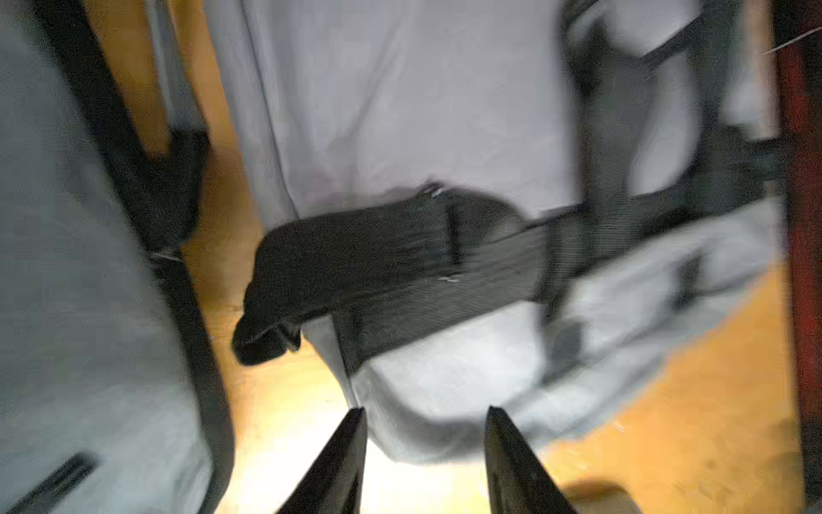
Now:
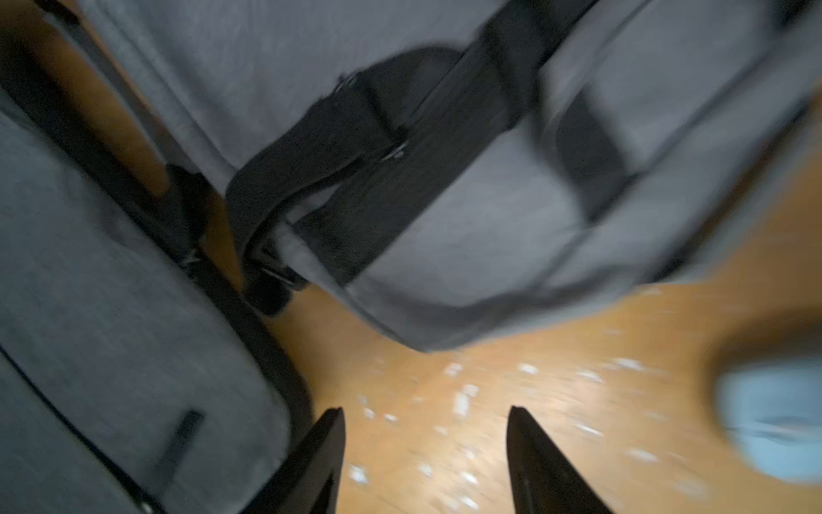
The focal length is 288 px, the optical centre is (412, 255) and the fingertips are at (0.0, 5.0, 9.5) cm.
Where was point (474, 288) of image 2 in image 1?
[451, 410]
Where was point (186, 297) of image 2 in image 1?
[143, 305]
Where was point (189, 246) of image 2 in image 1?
[175, 242]
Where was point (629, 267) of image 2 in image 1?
[551, 431]
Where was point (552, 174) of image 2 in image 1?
[540, 346]
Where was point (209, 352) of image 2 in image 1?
[145, 387]
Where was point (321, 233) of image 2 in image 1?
[352, 315]
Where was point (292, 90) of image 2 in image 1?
[384, 161]
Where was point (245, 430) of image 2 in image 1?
[146, 488]
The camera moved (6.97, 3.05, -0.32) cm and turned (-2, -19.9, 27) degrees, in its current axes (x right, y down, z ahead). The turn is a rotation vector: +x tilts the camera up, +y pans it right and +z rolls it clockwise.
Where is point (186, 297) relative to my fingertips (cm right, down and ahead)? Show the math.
Same point in image 1: (143, 305)
Lens distortion: small
Corrected for the turn = (143, 305) rotated by (2, 19.9, -27) degrees = (324, 359)
Disparity in x = 324 - 186 = 138 px
Pixels from centre = 324 - 412 = -88 px
Depth = (focal length * move right - pixels from centre * move ahead) / disparity = (288 * 6.97 - (-88) * (-0.32)) / 138 = (2007.36 - 28.16) / 138 = 1979.2 / 138 = 14.3 cm
Right of the camera = (x - centre x) * depth / focal length = (186 - 412) * 14.3 / 288 = -11.2 cm
Down from the camera = (y - centre y) * depth / focal length = (297 - 255) * 14.3 / 288 = 2.1 cm
Offset = (right, down, depth) - fingertips = (-11.2, 2.1, 14.3) - (0.0, 5.0, 9.5) = (-11.2, -2.9, 4.8) cm
Between the fingers? no
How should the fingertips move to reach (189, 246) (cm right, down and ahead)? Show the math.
Same point in image 1: (175, 242)
Lens distortion: small
Corrected for the turn = (175, 242) rotated by (2, 19.9, -27) degrees = (321, 304)
Disparity in x = 321 - 189 = 132 px
Pixels from centre = 321 - 412 = -91 px
Depth = (focal length * move right - pixels from centre * move ahead) / disparity = (288 * 6.97 - (-91) * (-0.32)) / 132 = (2007.36 - 29.12) / 132 = 1978.24 / 132 = 15.0 cm
Right of the camera = (x - centre x) * depth / focal length = (189 - 412) * 15.0 / 288 = -11.6 cm
Down from the camera = (y - centre y) * depth / focal length = (246 - 255) * 15.0 / 288 = -0.5 cm
Offset = (right, down, depth) - fingertips = (-11.6, -0.5, 15.0) - (0.0, 5.0, 9.5) = (-11.6, -5.5, 5.5) cm
Between the fingers? no
